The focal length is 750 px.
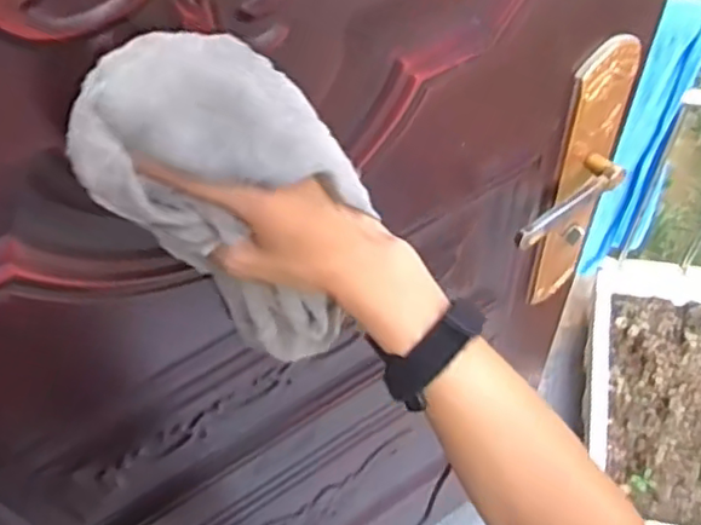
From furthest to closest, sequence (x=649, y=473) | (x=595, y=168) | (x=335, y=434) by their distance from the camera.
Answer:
(x=649, y=473) → (x=335, y=434) → (x=595, y=168)

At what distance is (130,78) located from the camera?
0.36m

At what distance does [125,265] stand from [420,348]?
0.618 ft

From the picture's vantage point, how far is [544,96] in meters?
0.62

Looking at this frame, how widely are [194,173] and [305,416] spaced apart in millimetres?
487

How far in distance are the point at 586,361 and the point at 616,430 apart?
18.8cm

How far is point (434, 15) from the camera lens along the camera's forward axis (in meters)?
0.47

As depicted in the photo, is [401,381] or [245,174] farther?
[401,381]

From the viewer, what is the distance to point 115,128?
35.8 centimetres

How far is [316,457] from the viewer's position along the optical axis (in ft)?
2.98

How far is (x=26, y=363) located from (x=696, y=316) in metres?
1.42

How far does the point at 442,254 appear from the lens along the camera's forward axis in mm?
701

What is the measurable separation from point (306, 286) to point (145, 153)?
0.12m

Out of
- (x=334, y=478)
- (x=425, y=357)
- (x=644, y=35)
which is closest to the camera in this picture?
(x=425, y=357)

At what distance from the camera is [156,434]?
64.6 centimetres

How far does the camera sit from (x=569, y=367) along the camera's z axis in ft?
5.57

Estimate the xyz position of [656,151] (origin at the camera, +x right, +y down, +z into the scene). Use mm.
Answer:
(556, -201, 1327)

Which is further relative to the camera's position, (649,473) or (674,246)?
(674,246)

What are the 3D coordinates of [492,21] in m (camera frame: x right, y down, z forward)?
(0.096, -0.164, 0.502)

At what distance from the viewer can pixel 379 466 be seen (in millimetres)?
1057

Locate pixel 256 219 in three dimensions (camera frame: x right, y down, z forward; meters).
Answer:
(-0.047, -0.022, 0.384)

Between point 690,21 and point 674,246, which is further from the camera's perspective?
point 674,246

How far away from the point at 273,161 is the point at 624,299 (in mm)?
1449
